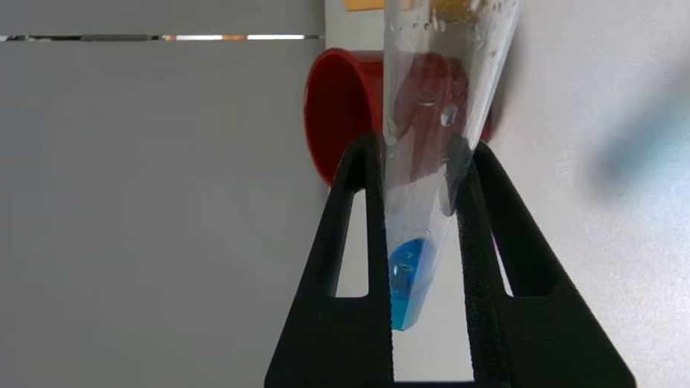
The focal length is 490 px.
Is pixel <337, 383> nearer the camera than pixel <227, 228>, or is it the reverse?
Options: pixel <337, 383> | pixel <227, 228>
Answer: pixel <337, 383>
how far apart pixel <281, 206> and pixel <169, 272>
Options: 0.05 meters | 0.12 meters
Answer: 0.12 meters
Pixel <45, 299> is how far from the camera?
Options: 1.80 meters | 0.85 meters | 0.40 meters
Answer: 0.40 meters
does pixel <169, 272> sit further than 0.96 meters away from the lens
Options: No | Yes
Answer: No
